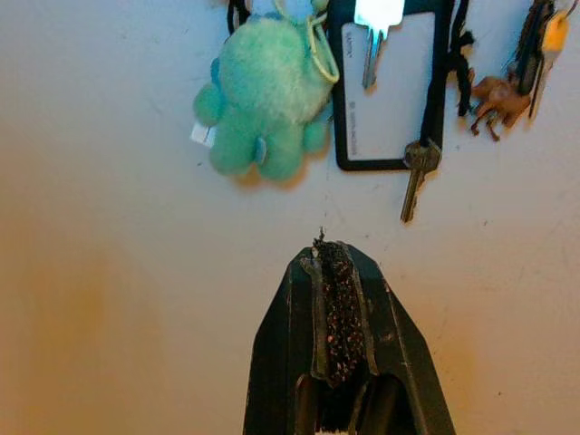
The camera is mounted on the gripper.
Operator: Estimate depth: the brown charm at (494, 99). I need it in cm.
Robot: Looks like 20.9 centimeters.
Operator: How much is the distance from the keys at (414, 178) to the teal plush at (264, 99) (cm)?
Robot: It comes to 10.8 centimeters.
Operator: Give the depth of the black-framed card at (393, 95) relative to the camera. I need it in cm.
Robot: I'd estimate 22.6 centimeters.
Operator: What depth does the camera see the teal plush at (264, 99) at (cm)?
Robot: That's 20.8 centimeters.
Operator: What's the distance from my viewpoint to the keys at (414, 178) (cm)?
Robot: Maybe 23.7 centimeters.
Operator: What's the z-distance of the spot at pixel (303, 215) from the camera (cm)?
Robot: The spot at pixel (303, 215) sits about 27.1 centimeters away.
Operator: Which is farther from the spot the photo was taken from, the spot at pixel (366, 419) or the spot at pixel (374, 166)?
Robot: That would be the spot at pixel (374, 166).
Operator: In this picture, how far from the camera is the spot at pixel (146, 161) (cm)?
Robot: Estimated at 29.2 centimeters.
